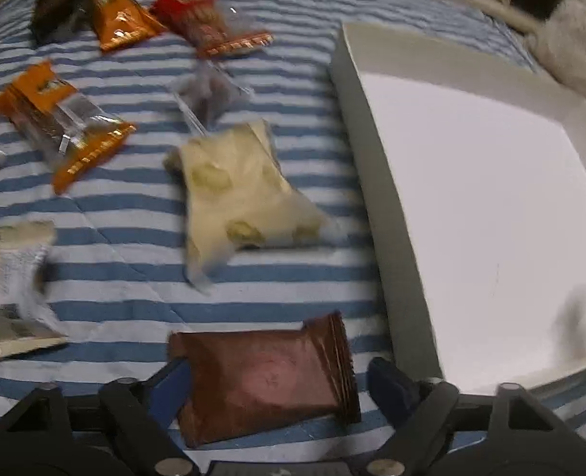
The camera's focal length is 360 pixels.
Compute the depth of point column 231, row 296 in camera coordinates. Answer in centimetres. Roughly 18 cm from the viewpoint.
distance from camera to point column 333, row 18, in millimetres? Roughly 331 mm from the viewpoint.
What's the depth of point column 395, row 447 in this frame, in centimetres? It's roughly 6 cm from the lens.
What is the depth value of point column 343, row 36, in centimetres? I'd estimate 24 cm.
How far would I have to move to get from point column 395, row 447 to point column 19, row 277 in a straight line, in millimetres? Around 168 mm.
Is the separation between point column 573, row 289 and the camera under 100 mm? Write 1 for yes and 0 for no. 0
